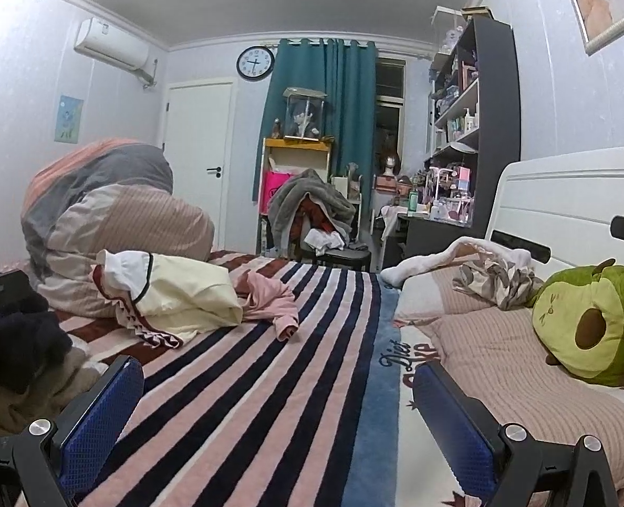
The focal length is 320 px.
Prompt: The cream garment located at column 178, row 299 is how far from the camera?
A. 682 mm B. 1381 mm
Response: A

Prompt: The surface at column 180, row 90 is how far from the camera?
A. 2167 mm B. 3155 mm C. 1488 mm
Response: B

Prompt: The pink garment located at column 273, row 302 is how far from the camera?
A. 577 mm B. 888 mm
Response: B

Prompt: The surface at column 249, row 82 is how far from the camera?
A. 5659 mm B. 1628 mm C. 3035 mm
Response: C

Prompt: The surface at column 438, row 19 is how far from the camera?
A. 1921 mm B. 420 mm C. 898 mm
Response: A

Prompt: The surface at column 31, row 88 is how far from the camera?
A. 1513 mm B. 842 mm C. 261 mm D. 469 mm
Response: A

